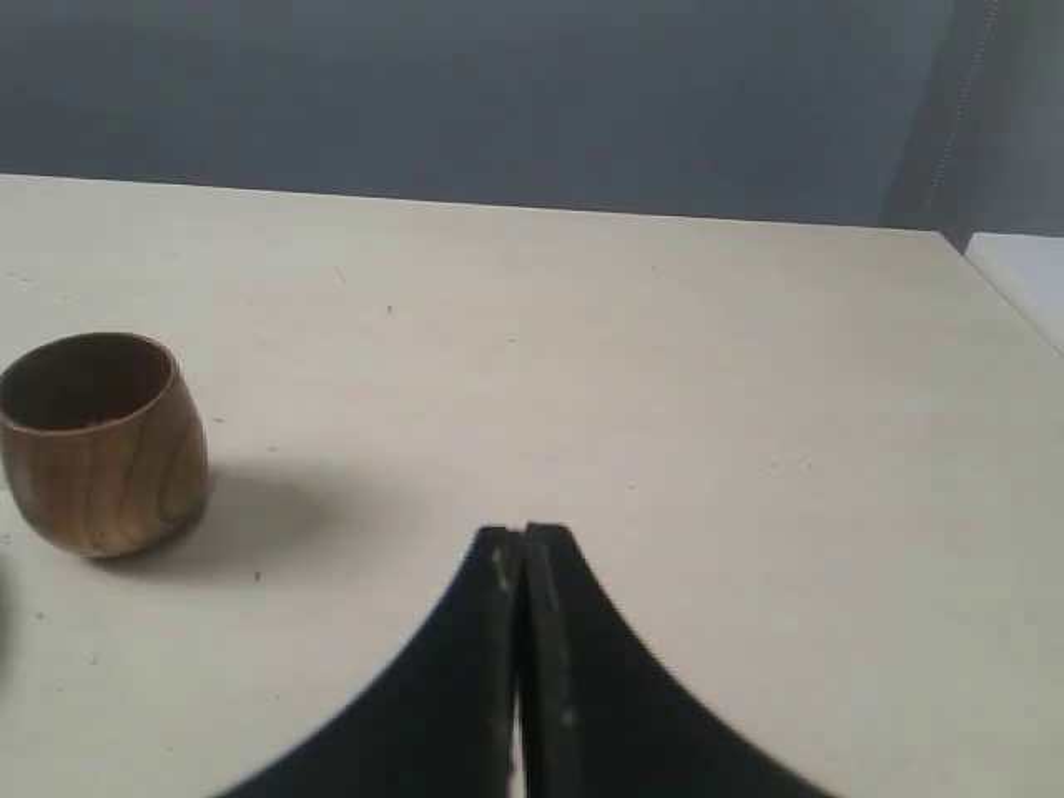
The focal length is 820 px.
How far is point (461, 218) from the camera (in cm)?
66.0
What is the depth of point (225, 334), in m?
0.499
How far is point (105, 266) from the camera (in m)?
0.555
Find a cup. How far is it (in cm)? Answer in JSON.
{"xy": [102, 431], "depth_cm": 30.4}
